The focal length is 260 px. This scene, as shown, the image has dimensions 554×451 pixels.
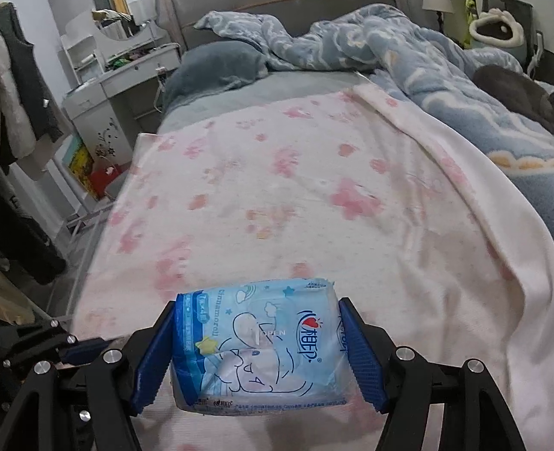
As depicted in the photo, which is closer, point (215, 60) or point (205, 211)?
point (205, 211)

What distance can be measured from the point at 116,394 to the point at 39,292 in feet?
4.04

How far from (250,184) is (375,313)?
213mm

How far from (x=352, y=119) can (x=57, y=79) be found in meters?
1.77

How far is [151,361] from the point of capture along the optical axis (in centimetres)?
7.2

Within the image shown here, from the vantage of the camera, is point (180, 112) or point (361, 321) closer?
point (361, 321)

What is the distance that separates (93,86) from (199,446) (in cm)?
168.9

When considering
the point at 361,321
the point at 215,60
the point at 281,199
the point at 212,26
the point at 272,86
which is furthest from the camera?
the point at 212,26

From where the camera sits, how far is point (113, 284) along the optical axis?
0.799 feet

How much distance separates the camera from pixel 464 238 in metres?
0.17

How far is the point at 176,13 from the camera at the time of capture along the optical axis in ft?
3.54

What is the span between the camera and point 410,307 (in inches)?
6.30

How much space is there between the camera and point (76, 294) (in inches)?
31.85

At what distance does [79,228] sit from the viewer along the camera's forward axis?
3.720 feet

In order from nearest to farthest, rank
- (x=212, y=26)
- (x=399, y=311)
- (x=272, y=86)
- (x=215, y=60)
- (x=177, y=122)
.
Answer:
(x=399, y=311)
(x=177, y=122)
(x=272, y=86)
(x=215, y=60)
(x=212, y=26)

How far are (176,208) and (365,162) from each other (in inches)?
9.63

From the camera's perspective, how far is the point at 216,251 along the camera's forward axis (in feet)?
0.82

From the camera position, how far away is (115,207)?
387 millimetres

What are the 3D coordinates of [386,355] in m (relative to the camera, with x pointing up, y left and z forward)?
(-0.042, -0.037, 0.074)

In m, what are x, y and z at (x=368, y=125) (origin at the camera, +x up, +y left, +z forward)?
(0.154, -0.144, 0.372)

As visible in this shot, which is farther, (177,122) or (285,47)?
(285,47)

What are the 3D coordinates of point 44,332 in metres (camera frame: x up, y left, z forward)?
(-0.083, 0.179, 0.132)

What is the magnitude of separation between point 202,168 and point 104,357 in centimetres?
34.8
